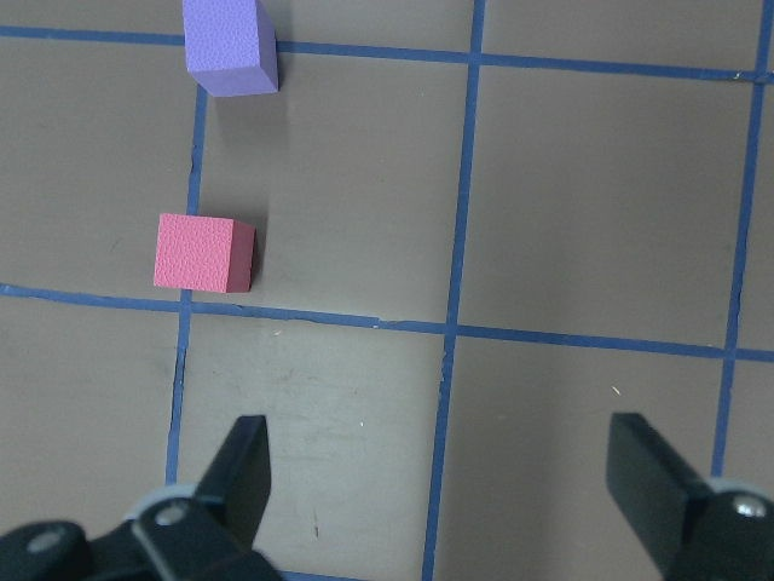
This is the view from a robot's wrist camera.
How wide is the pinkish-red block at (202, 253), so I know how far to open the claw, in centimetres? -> Approximately 7 cm.
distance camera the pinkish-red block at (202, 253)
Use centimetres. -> Roughly 45 cm.
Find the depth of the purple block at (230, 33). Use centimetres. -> Maybe 44 cm.
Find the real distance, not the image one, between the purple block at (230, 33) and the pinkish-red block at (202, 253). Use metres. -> They're about 0.17 m apart.
